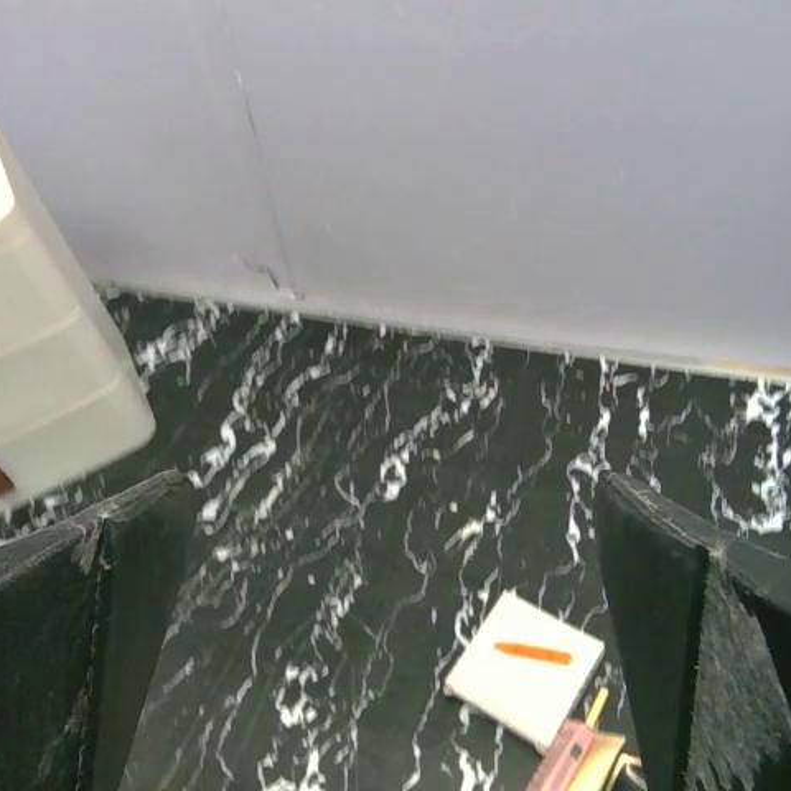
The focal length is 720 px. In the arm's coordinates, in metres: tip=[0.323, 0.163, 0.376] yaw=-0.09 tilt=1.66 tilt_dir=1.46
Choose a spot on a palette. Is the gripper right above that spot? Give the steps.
Palette: pixel (529, 666)
Where the gripper would land: below the picture
Gap right in the picture ≈ 0.025 m
Gap up in the picture ≈ 0.117 m
Picture right, in the arm's axes = (cos(yaw), sin(yaw)) = (cos(-0.09), sin(-0.09)) = (0.996, -0.090)
Picture up, in the arm's axes = (-sin(yaw), cos(yaw)) = (0.090, 0.996)
Move = gap right · picture right + gap up · picture up = 0.025 · (0.996, -0.090) + 0.117 · (0.090, 0.996) = (0.035, 0.114) m
Goal = tip + move = (0.323, 0.163) + (0.035, 0.114) = (0.358, 0.277) m
Length of the move = √(0.035² + 0.114²) = 0.119 m
Lined up (within 0.02 m)? 0.119 ≥ 0.02, so no
